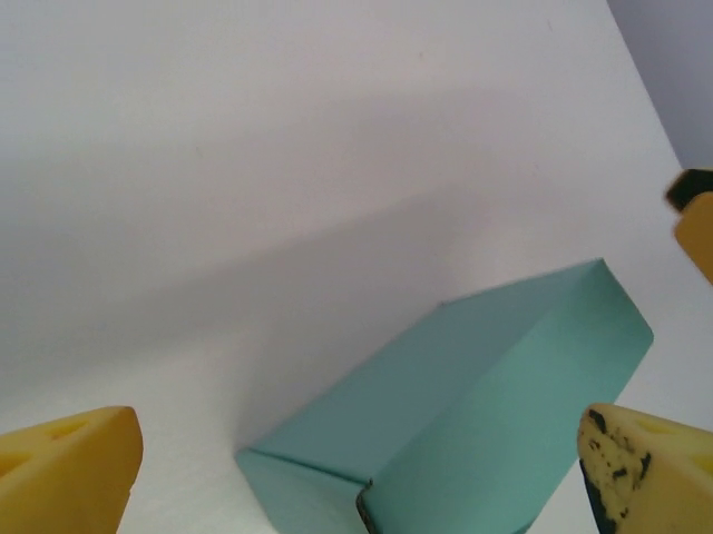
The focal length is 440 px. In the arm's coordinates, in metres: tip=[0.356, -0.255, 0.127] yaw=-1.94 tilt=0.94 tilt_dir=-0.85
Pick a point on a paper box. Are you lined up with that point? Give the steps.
Paper box: pixel (480, 412)
Where the gripper would land if lowered straight down: (220, 424)
Gap right in the image: about 0.051 m
Gap up in the image: about 0.004 m
Image right, in the arm's axes = (cos(yaw), sin(yaw)) = (cos(-1.94), sin(-1.94)) = (-0.361, -0.933)
Image up, in the arm's axes = (-sin(yaw), cos(yaw)) = (0.933, -0.361)
Move = gap right * image right + gap up * image up = 0.051 * (-0.361, -0.933) + 0.004 * (0.933, -0.361) = (-0.015, -0.049) m
Goal = tip + move = (0.356, -0.255) + (-0.015, -0.049) = (0.341, -0.304) m
Length of the move = sqrt((-0.015)^2 + (-0.049)^2) = 0.051 m
Lined up (within 0.02 m)? 0.051 >= 0.02, so no
